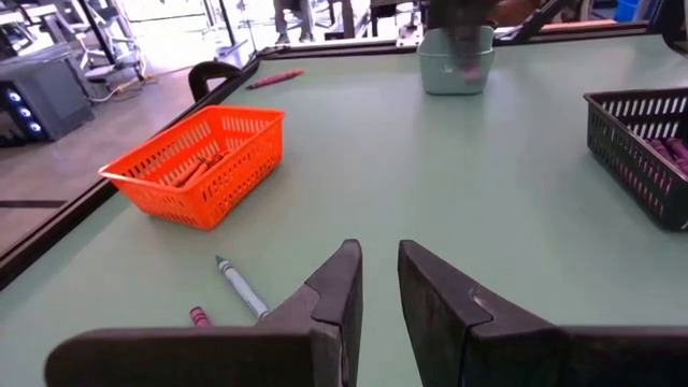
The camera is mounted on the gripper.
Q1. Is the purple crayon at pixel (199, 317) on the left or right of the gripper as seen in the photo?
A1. Left

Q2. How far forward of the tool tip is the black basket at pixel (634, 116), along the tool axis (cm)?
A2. Around 25 cm

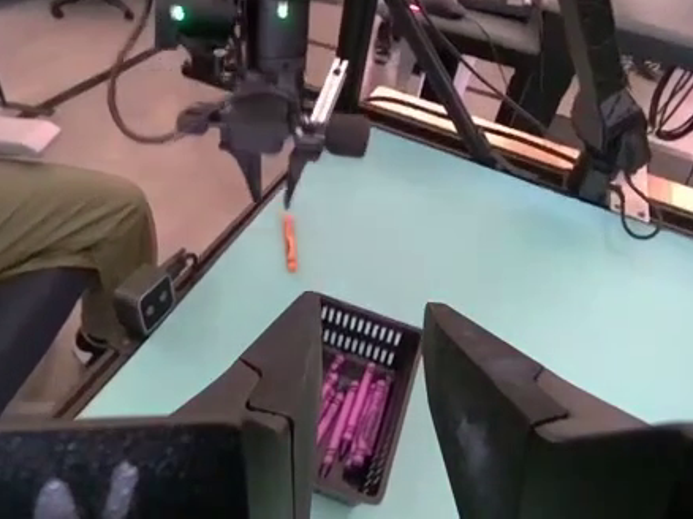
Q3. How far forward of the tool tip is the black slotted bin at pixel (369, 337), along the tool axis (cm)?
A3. Around 31 cm

